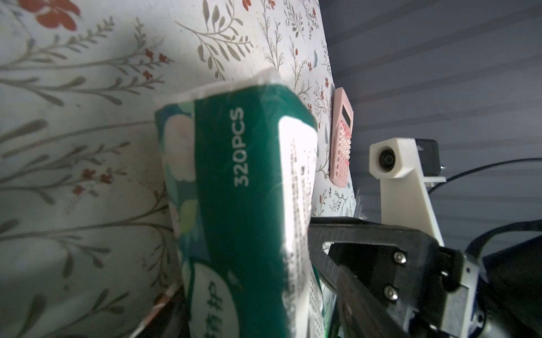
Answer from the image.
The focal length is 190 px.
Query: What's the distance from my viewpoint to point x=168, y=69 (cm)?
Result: 10.1 centimeters.
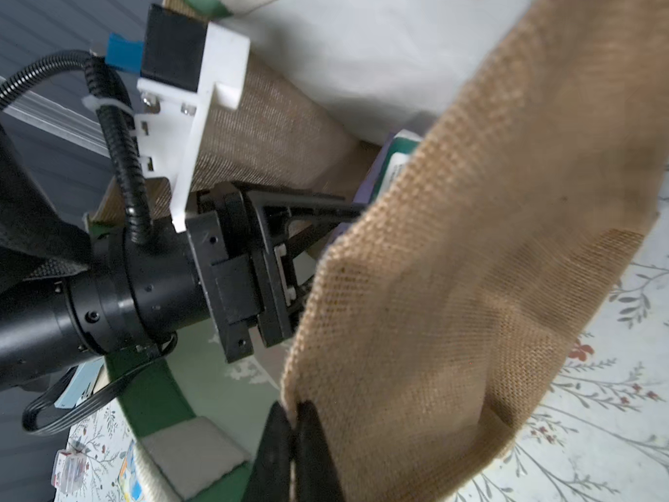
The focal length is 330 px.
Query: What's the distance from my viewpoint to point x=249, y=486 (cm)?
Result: 6.5 centimeters.
